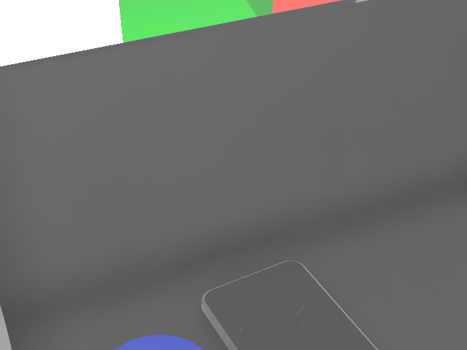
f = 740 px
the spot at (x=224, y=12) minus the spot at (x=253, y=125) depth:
227.9 cm
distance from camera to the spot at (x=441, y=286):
47.5 cm
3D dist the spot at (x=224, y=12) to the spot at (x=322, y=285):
235.0 cm
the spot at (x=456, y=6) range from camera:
46.0 cm
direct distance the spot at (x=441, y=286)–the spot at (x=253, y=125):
16.1 cm
